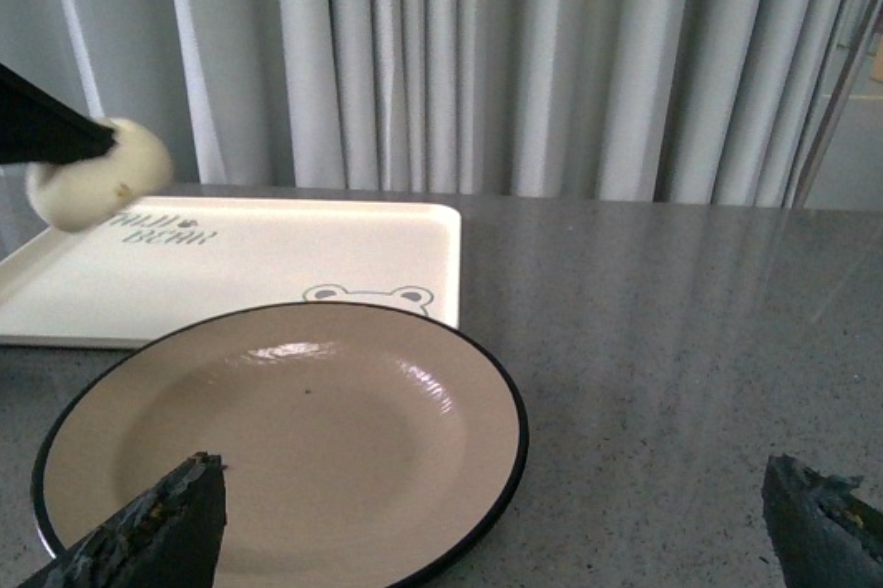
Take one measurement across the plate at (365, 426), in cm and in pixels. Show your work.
True size ≈ 20.9 cm
Opposite edges: (35, 507), (527, 425)
Size in the image = √((527 − 35)² + (507 − 425)²) = 499 px
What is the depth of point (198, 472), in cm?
9.2
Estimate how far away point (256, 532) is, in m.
0.291
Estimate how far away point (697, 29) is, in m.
0.623
